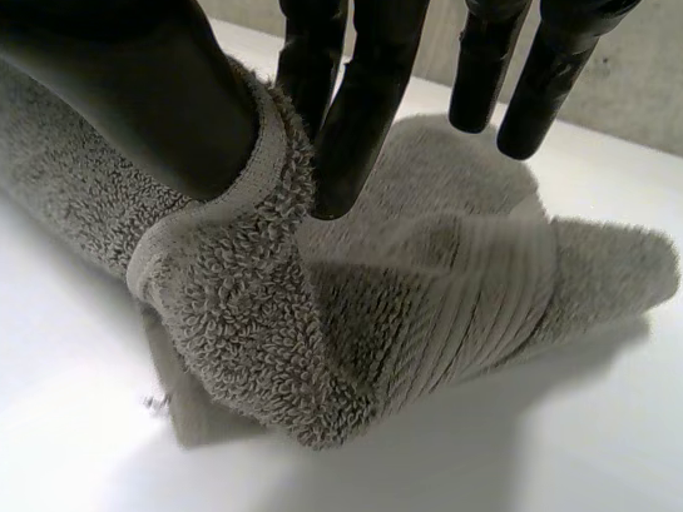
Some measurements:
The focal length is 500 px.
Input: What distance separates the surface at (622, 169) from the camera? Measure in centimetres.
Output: 52.5 cm
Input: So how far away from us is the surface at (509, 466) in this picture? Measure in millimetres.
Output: 251 mm
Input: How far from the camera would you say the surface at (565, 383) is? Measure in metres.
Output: 0.294 m
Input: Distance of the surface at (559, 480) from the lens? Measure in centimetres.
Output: 24.9 cm
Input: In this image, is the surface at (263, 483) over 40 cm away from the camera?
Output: No
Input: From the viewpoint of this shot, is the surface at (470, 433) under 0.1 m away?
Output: No
